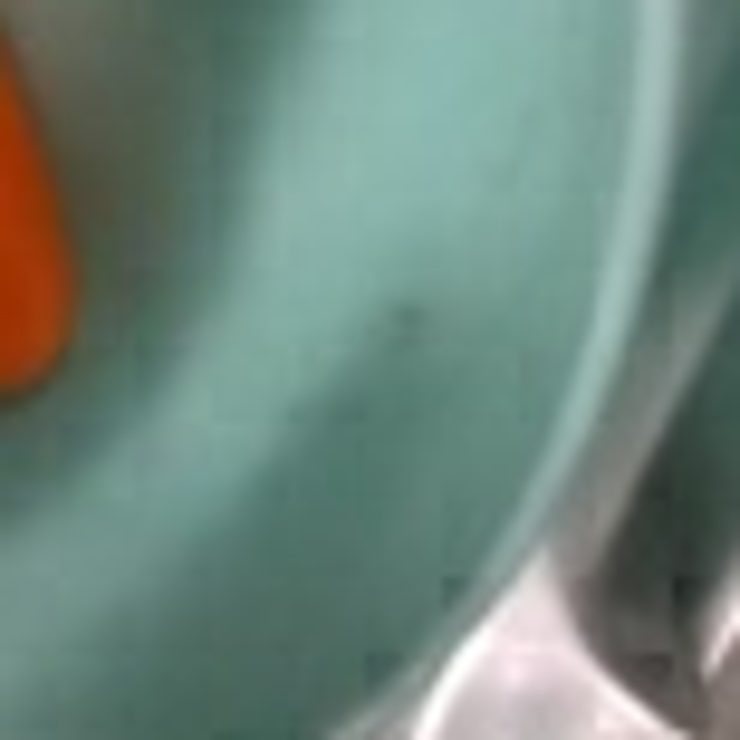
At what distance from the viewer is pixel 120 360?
0.143 meters

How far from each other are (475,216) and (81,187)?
0.045 metres

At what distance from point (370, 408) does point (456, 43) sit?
3.1cm

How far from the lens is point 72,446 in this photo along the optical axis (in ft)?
0.462

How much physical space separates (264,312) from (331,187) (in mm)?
14

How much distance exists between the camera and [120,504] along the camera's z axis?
0.441 ft

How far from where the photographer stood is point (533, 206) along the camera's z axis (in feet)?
0.356

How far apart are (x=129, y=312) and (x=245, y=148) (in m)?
0.020

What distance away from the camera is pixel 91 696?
0.115 meters

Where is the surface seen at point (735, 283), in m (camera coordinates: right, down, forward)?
(0.029, -0.007, 0.117)

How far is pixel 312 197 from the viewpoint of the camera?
133mm

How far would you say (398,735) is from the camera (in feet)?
0.496

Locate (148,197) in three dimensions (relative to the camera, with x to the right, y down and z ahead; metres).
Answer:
(-0.021, -0.017, 0.141)

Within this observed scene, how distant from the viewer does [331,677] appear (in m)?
0.096

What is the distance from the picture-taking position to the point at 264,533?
121 millimetres

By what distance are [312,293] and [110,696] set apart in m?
0.040

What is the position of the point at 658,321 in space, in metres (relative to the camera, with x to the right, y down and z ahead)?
(0.024, -0.004, 0.123)

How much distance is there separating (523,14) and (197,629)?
0.178 feet
